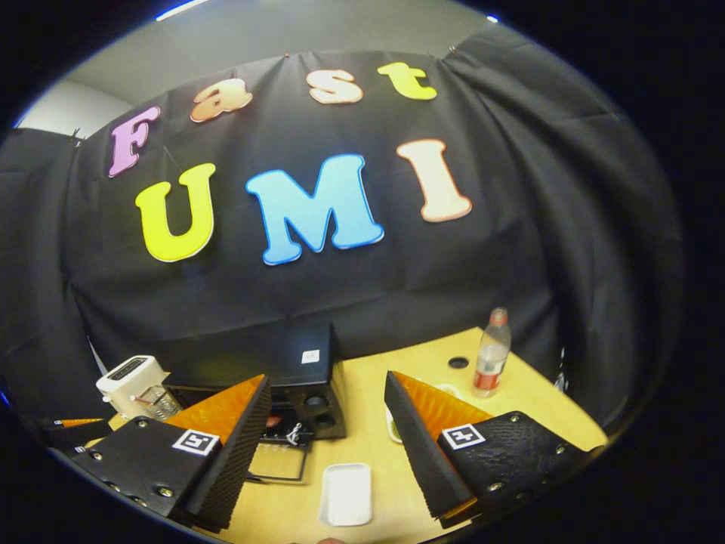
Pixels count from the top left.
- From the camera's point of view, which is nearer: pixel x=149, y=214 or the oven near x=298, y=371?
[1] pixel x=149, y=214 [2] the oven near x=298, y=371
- 2
